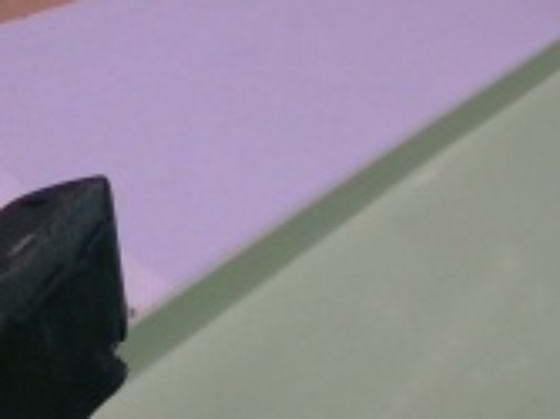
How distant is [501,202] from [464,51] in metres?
0.150

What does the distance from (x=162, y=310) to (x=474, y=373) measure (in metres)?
0.090

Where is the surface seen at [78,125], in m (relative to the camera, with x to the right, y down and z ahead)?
(-0.087, -0.036, 0.333)

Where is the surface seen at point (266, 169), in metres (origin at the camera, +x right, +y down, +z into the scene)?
(-0.004, -0.016, 0.296)

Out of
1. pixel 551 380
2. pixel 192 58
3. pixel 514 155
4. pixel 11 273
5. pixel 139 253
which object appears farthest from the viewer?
pixel 192 58

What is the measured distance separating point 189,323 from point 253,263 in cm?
2.9

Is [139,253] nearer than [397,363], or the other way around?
[397,363]

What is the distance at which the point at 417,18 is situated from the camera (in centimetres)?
43.1

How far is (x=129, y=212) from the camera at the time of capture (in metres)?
0.275

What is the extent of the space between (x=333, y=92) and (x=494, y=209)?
119mm

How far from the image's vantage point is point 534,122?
313 mm

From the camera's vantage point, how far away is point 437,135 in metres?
0.293

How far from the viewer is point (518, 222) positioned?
0.830 ft

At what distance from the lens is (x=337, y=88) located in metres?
0.354

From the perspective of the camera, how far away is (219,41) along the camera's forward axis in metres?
0.409

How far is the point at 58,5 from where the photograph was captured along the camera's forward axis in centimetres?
47.9

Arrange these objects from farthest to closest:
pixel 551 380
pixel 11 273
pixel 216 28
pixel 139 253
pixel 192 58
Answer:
pixel 216 28 > pixel 192 58 > pixel 139 253 > pixel 551 380 > pixel 11 273

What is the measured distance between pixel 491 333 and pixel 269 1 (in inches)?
12.11

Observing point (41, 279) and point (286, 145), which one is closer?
point (41, 279)

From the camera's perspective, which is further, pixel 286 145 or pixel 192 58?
pixel 192 58

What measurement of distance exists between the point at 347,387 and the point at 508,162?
5.30 inches

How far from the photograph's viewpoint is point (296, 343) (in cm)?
21.0

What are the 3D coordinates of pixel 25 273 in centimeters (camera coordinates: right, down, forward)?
(-2.6, 0.7, 8.0)
